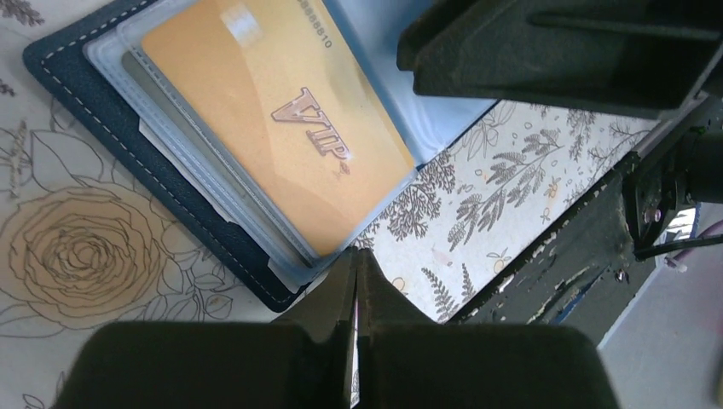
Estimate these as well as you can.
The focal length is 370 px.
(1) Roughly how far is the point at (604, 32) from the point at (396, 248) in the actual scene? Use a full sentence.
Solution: The distance of the point at (604, 32) from the point at (396, 248) is about 10.7 centimetres.
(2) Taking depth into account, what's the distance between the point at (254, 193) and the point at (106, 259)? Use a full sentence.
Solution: From the point at (254, 193) to the point at (106, 259) it is 4.6 centimetres.
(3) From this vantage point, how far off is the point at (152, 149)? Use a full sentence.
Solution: The distance between the camera and the point at (152, 149) comes out to 10.3 centimetres.
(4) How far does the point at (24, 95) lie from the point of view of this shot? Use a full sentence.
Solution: Measured from the camera, the point at (24, 95) is 9.2 centimetres away.
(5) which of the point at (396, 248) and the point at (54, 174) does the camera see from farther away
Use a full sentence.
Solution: Of the point at (396, 248) and the point at (54, 174), the more remote from the camera is the point at (396, 248).
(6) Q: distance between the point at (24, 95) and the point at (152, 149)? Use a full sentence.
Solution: Between the point at (24, 95) and the point at (152, 149), the distance is 3.1 centimetres.
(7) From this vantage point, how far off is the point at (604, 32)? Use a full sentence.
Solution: The depth at the point at (604, 32) is 10.7 centimetres.
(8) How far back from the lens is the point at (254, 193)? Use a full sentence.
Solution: Seen from the camera, the point at (254, 193) lies at a depth of 11.5 centimetres.
